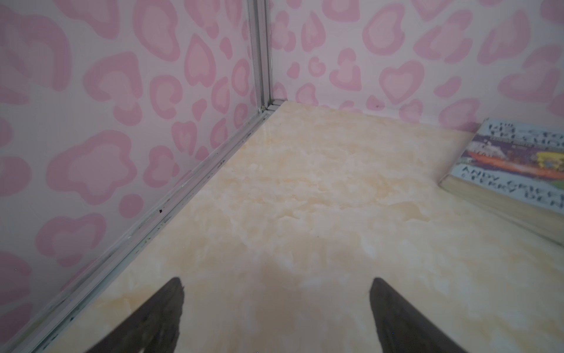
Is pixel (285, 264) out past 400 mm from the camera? Nope.
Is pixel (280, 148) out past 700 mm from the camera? Nope.
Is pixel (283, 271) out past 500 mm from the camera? Nope.
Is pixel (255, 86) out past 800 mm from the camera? Nope.
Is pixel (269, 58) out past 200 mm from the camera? Yep.
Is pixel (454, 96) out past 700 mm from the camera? Nope.
